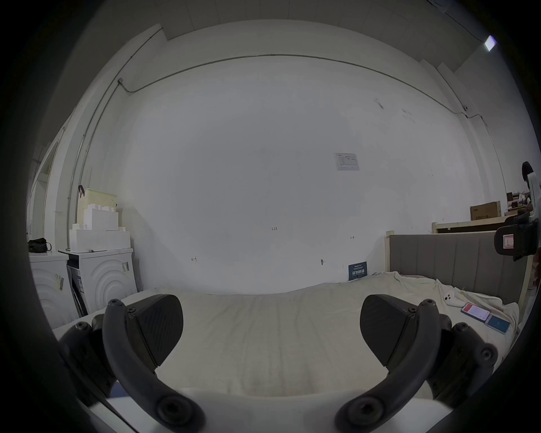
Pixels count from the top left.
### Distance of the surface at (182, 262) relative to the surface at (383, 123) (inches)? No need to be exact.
94in

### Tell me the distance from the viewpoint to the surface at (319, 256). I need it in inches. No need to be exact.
45in

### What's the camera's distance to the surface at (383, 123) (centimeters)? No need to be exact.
127cm

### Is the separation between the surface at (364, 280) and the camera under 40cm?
no

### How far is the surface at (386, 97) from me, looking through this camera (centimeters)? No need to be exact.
133cm

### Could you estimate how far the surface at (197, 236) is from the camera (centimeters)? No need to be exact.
114cm

